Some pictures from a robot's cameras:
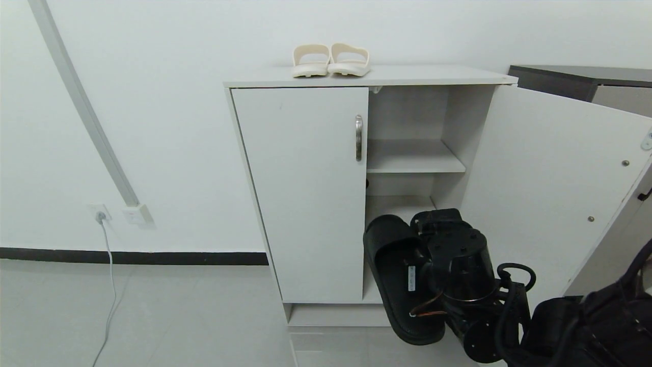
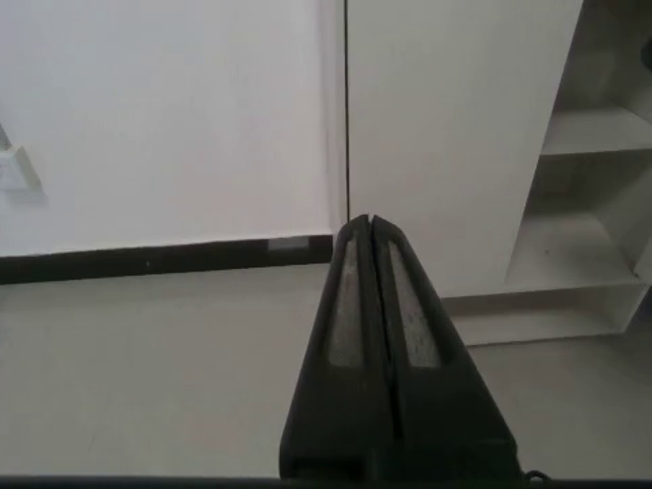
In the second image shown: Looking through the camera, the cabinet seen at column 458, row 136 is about 434 millimeters away.
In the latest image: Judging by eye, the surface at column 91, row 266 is 734 millimeters from the camera.
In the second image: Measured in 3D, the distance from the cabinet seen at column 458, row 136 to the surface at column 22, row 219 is 661 millimeters.
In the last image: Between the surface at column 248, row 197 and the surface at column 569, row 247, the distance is 491 millimeters.
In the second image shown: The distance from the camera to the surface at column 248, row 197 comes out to 697 millimeters.
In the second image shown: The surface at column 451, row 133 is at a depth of 431 millimeters.
